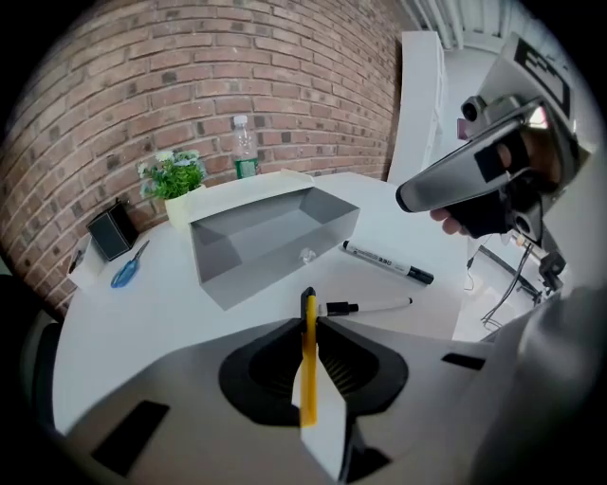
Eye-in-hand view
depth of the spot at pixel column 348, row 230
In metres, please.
0.241 m from the camera.
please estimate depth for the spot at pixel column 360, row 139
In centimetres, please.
Around 71.4 cm.
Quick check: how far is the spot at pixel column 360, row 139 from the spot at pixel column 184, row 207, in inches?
That's roughly 37.0 in.
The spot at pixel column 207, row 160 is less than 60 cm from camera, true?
yes
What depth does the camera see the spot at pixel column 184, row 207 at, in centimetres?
I'd estimate 18.4 cm.
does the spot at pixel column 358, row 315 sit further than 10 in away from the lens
no
